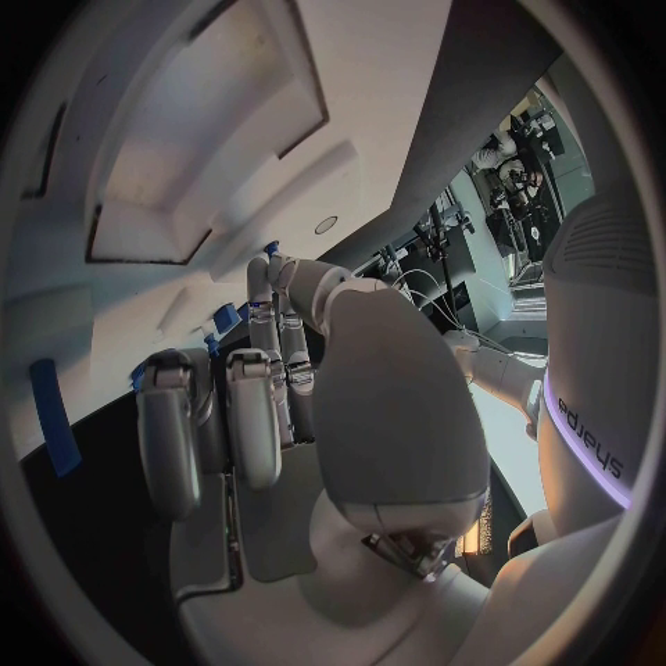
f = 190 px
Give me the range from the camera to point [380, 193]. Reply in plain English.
Looking through the camera, point [380, 193] is about 6.5 inches away.

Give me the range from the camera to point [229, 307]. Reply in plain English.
Looking through the camera, point [229, 307] is about 6.5 inches away.

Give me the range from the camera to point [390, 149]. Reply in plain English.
Looking through the camera, point [390, 149] is about 3.9 inches away.

